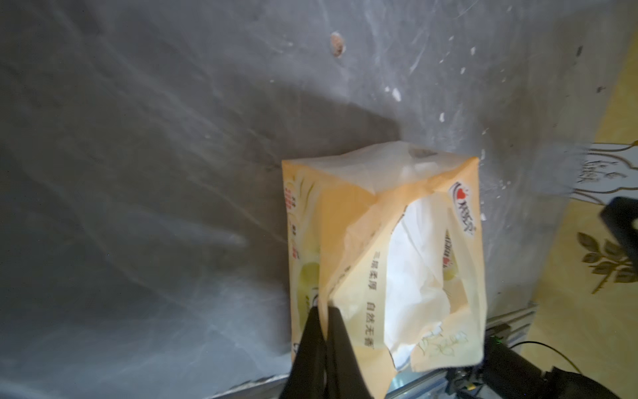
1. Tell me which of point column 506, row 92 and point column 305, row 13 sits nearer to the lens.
That's point column 305, row 13.
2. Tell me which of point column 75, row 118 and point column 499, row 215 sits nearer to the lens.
That's point column 75, row 118.
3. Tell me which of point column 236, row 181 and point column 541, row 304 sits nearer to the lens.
That's point column 236, row 181.
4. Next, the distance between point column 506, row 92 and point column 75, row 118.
Estimated: 0.310 metres.
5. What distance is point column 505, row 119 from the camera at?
0.232 metres from the camera.
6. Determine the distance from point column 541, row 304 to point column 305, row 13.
Straight line: 0.747 metres.
